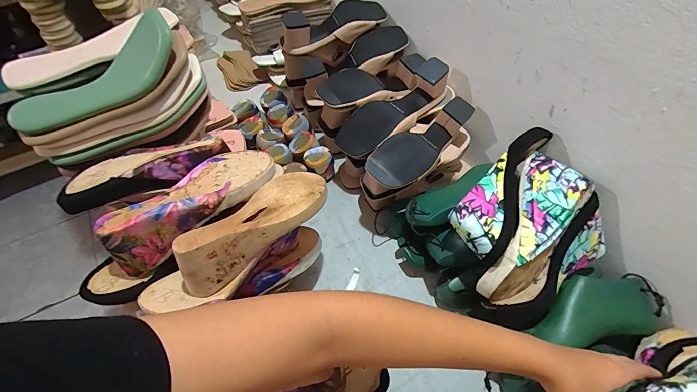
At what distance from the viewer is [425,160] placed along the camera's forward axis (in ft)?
1.81

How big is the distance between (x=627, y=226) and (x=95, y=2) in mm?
929

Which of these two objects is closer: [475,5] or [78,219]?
[475,5]

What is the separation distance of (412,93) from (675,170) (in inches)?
16.18

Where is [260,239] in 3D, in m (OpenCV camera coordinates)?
(-0.112, 0.055, 0.419)

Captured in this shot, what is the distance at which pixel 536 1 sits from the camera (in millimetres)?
448

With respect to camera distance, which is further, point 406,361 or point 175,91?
point 175,91

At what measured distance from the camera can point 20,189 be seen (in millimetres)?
1729

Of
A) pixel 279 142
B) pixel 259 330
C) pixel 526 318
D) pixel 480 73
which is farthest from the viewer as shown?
pixel 279 142

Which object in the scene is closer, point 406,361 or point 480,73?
point 406,361

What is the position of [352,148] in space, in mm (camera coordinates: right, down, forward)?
(8, -93, 643)

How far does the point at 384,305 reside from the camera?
0.28 meters

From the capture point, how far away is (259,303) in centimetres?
25.3

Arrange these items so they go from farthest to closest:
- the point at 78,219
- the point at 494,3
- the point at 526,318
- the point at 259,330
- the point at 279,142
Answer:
the point at 78,219
the point at 279,142
the point at 494,3
the point at 526,318
the point at 259,330

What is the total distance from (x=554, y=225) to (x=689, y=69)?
0.704ft

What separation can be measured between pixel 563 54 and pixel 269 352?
50.4 centimetres

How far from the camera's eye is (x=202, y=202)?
413mm

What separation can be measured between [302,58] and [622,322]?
72.3 cm

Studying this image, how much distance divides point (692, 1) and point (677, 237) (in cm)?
27.6

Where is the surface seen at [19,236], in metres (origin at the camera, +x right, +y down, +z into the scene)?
(-1.589, 0.196, 1.597)

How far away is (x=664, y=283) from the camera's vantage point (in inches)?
17.95

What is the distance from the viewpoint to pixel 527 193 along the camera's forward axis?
478 mm

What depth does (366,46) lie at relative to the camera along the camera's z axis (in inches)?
28.94
